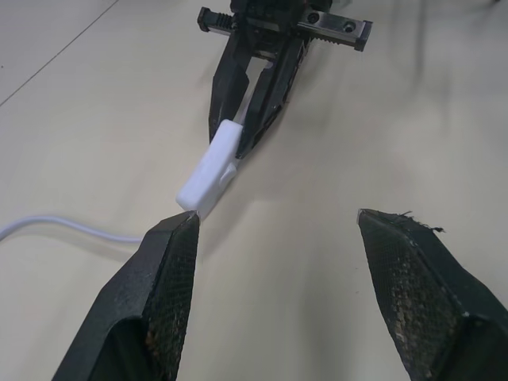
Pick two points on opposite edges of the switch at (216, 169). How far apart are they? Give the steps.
Actual size: about 2.0 cm
Endpoints: (201, 160), (230, 178)
Size in the image = sqrt((230 - 201)^2 + (178 - 160)^2) = 34 px
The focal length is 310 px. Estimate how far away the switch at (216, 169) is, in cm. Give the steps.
Distance from the camera = focal length * actual size / size in the image = 310 * 2.0 / 34 = 18.2 cm
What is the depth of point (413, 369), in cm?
7.0
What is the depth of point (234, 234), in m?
0.182
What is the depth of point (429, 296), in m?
0.065
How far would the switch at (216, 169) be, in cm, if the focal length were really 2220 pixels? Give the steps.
Distance from the camera = focal length * actual size / size in the image = 2220 * 2.0 / 34 = 130.6 cm
